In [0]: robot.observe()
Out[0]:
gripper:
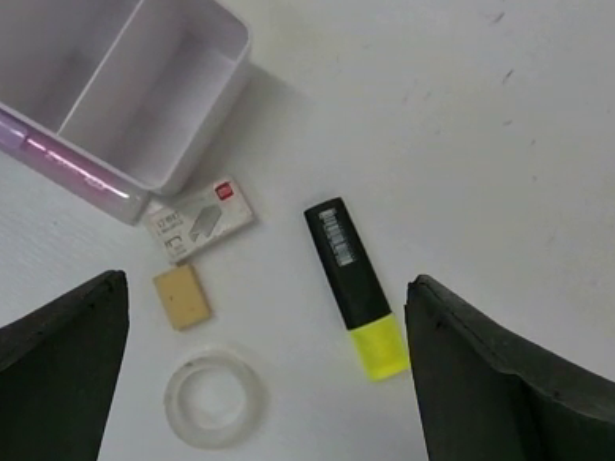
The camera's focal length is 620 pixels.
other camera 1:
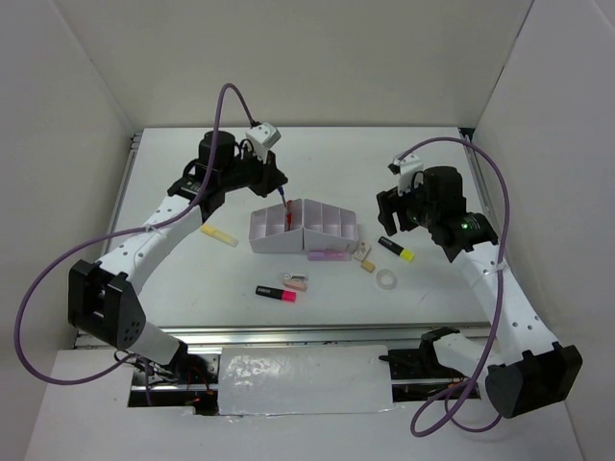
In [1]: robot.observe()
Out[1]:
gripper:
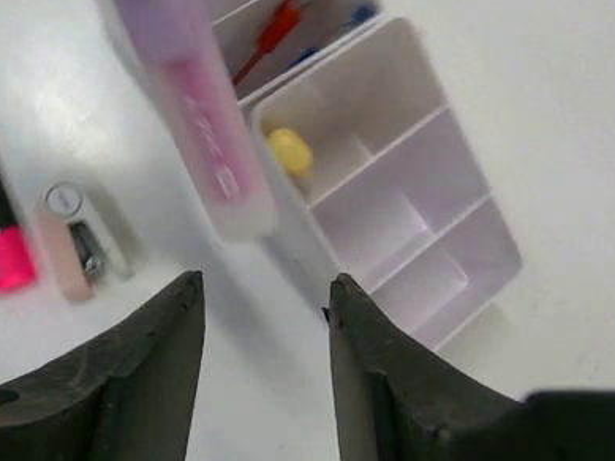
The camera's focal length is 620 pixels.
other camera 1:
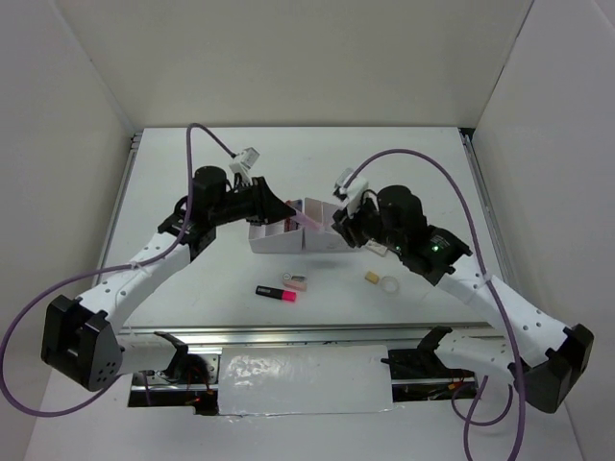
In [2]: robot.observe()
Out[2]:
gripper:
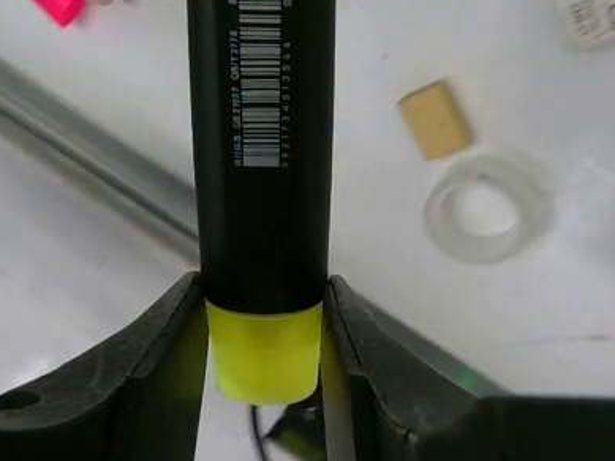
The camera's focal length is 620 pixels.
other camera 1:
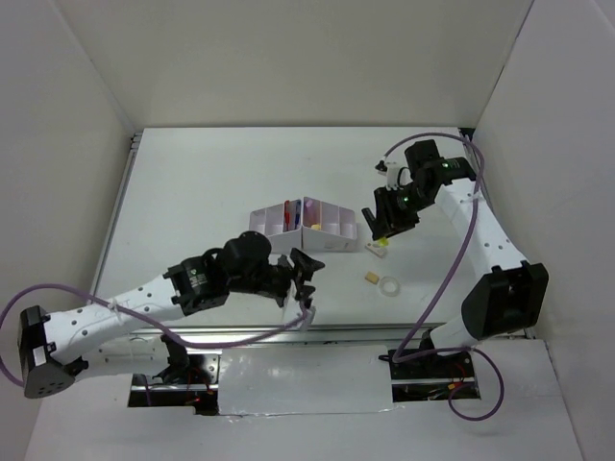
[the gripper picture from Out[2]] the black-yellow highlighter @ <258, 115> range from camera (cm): 10.7
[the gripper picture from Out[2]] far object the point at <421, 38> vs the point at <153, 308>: point at <421, 38>
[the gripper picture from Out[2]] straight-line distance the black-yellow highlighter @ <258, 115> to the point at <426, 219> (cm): 23.7
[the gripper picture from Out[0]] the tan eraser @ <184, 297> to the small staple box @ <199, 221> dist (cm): 4.3
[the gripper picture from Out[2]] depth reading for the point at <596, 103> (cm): 26.7
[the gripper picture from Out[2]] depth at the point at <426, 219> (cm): 33.2
